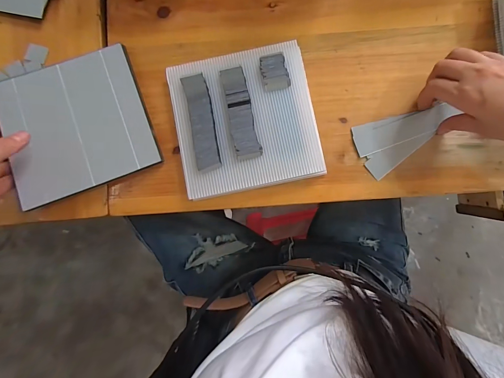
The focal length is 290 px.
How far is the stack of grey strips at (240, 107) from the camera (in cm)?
33.1
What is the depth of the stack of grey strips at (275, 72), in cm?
33.7
